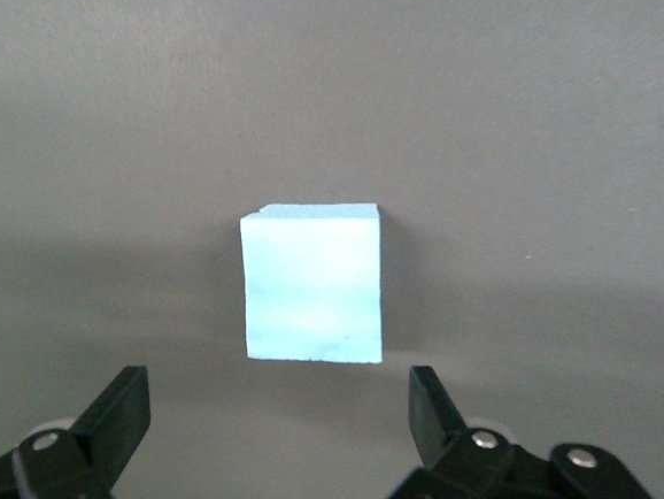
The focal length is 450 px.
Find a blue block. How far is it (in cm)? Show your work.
Location: (310, 256)
Edges: (245, 284), (379, 283)
Span in pixels = √((379 - 245)² + (284 - 283)²) = 134 px
Real span ≈ 5.6 cm
Depth = focal length · real span / span in pixels = 450 · 5.6 / 134 = 18.8 cm
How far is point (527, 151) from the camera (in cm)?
22.0
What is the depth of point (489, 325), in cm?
23.6
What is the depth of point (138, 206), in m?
0.249
